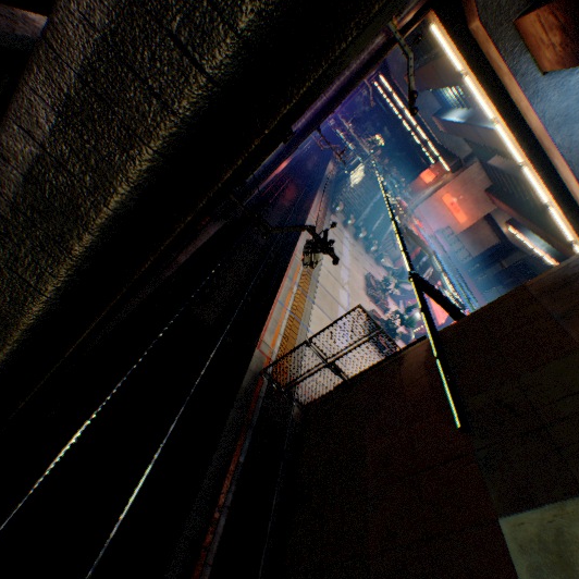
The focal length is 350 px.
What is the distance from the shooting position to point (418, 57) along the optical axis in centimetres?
3452

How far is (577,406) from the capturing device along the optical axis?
699 cm

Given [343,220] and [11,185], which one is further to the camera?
[343,220]

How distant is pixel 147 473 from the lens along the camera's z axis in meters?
9.05

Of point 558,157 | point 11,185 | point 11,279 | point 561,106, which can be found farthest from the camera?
point 558,157

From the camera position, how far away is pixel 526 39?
41.5 ft

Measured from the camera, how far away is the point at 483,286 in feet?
214

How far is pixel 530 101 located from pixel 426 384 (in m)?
11.5

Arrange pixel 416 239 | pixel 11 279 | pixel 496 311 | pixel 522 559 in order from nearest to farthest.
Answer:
pixel 11 279, pixel 522 559, pixel 496 311, pixel 416 239

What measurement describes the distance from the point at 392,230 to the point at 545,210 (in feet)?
63.2

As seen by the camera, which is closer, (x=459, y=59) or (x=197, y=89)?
(x=197, y=89)

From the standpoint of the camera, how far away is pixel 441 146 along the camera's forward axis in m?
44.3

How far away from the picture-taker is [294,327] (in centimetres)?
1781

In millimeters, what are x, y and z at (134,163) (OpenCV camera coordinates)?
(-1433, -1151, 3262)

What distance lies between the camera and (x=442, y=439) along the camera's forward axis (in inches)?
339

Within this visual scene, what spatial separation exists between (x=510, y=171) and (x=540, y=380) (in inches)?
1332

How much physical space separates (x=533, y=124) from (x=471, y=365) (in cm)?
1088

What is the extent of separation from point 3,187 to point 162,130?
1920 millimetres

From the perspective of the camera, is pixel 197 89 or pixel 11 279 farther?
pixel 11 279

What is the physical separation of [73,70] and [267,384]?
12.0m

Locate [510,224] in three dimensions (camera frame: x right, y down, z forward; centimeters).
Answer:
(2780, -797, 4433)

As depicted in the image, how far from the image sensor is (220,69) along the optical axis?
2834 mm

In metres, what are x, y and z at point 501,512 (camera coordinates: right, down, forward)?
(4.06, 4.28, 6.53)
